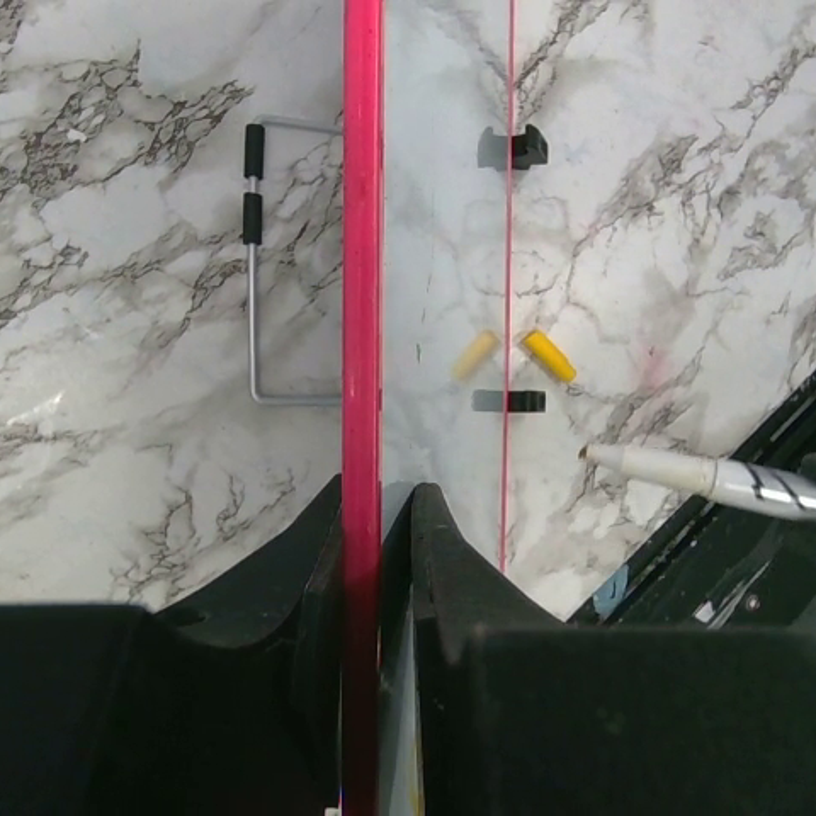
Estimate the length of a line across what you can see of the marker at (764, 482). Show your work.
Real span: about 1.0 cm
Edges: (759, 512), (768, 467)
Span in pixels = sqrt((768 - 759)^2 + (512 - 467)^2) = 46 px
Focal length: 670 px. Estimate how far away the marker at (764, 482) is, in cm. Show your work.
Distance from the camera = focal length * real span / span in pixels = 670 * 1.0 / 46 = 14.6 cm
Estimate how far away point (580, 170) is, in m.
0.431
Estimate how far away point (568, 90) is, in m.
0.425
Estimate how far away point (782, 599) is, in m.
0.518
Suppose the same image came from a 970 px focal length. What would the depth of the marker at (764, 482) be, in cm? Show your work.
Distance from the camera = focal length * real span / span in pixels = 970 * 1.0 / 46 = 21.1 cm
